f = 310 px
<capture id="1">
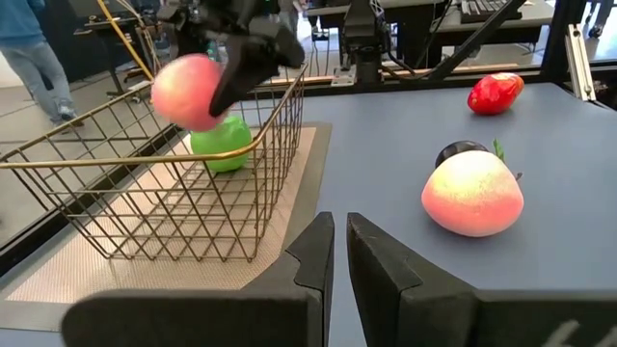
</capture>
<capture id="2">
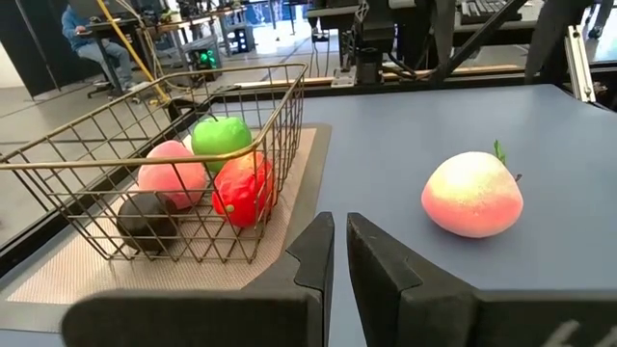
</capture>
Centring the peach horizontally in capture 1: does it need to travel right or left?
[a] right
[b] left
b
